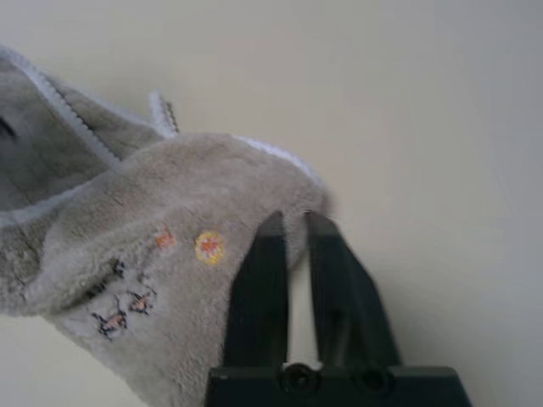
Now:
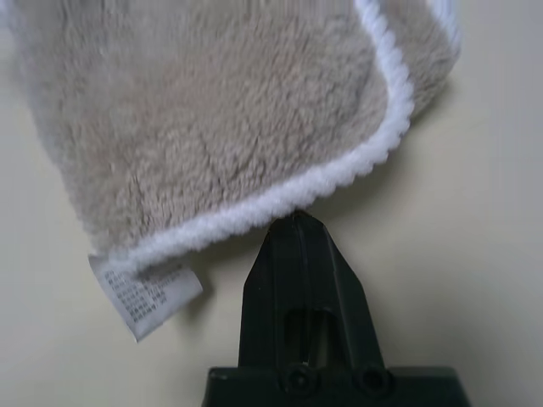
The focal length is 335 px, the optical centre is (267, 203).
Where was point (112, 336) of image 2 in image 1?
[73, 364]
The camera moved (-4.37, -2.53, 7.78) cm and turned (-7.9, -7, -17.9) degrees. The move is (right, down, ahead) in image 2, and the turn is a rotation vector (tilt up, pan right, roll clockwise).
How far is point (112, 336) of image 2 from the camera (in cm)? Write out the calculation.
In image 1: (73, 364)
Lens distortion: small
Without the rotation = (73, 364) rotated by (7.9, 7, 17.9) degrees = (102, 250)
Parallax in y = 250 - 336 = -86 px
Pixels from centre = 250 - 203 = 47 px
Depth = (focal length × move down - pixels from centre × move ahead) / parallax = (335 × (-2.53) - 47 × 7.78) / (-86) = (-847.55 - 365.66) / (-86) = -1213.21 / (-86) = 14.1 cm
